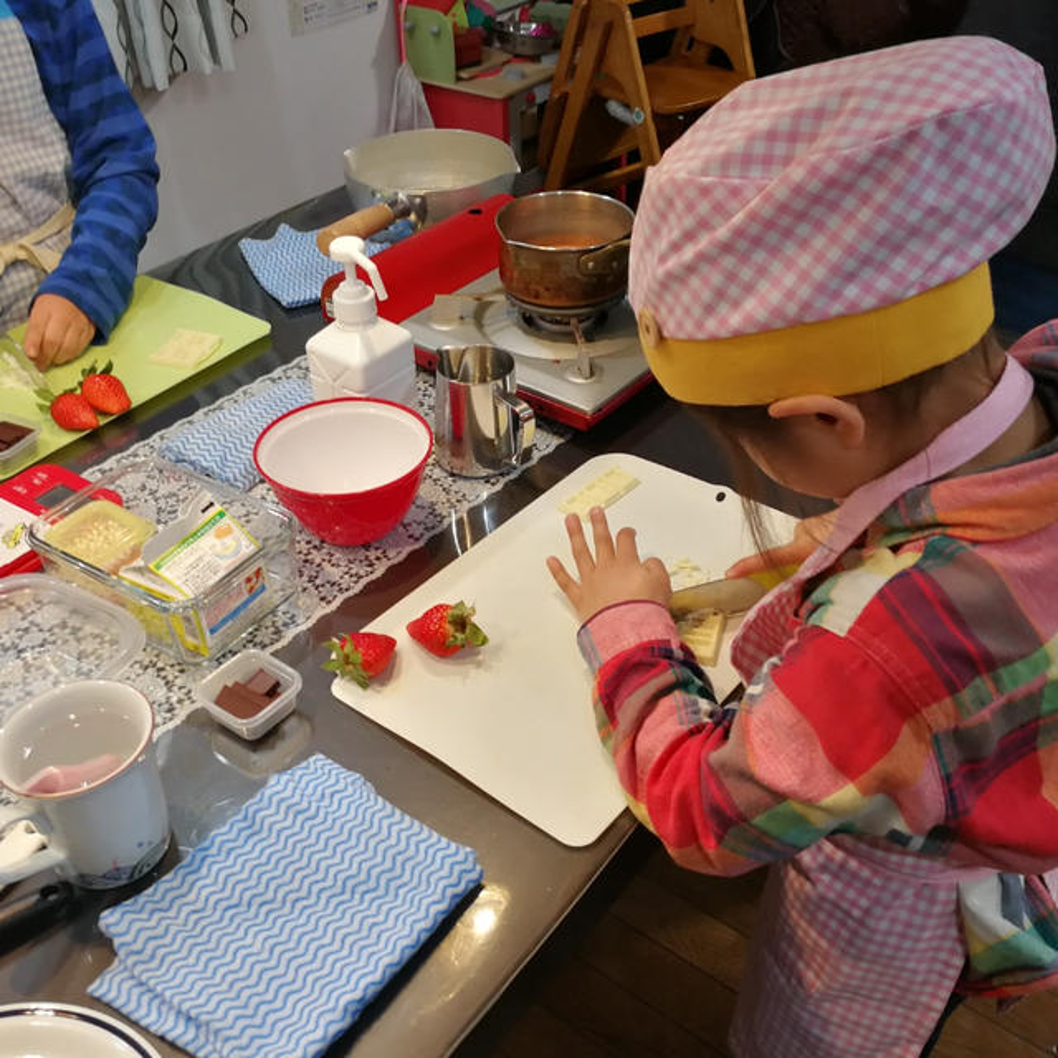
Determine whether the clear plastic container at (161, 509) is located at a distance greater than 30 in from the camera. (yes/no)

Yes

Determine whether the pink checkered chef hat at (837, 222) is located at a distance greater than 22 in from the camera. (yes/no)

Yes

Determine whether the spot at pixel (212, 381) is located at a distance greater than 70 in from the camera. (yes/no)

No

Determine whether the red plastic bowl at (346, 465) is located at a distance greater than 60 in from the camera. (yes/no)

No

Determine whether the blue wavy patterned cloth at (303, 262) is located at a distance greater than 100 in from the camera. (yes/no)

No

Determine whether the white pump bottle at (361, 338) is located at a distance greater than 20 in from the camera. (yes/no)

Yes

